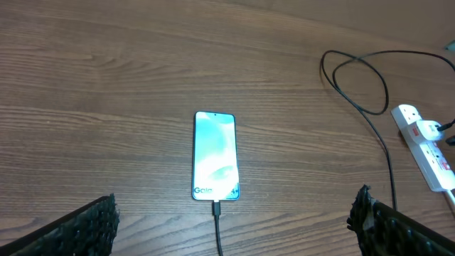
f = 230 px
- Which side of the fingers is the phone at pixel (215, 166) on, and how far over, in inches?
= 0.8 to the left
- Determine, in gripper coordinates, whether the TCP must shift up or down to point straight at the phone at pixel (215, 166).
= down
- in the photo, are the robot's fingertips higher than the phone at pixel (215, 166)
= no
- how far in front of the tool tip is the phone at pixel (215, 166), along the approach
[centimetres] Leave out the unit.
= 24.5
